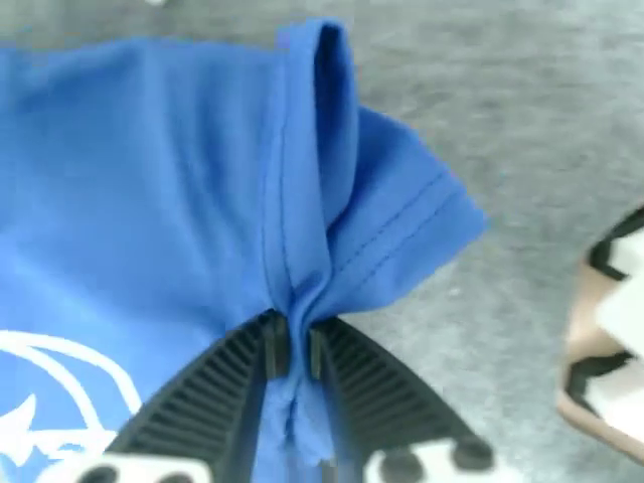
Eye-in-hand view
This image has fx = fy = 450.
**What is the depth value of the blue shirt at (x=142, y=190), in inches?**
6.0 in

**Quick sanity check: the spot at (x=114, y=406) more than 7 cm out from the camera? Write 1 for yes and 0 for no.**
1

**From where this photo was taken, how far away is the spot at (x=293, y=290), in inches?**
5.3 in

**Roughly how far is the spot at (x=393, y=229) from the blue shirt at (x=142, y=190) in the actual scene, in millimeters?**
84 mm

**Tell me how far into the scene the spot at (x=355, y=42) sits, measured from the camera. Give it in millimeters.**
149 mm

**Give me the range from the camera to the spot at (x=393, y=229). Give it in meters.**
0.135 m

